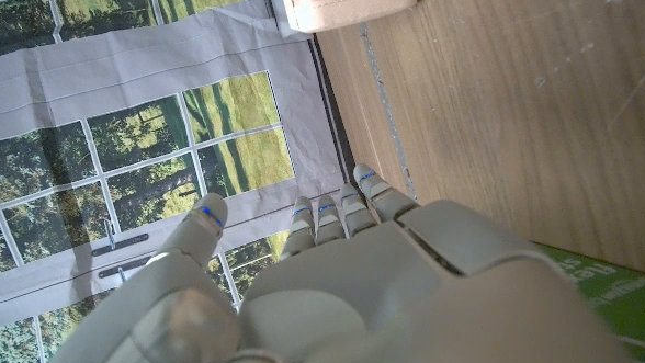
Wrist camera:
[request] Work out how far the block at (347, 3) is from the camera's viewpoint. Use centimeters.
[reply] 18 cm
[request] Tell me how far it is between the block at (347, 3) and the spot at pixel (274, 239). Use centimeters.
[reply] 45 cm
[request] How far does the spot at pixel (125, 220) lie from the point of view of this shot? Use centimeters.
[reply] 51 cm
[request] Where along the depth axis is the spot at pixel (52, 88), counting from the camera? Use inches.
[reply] 19 in
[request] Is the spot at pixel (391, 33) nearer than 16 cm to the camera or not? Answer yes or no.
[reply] no
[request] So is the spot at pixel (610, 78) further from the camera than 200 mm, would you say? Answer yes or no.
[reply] no
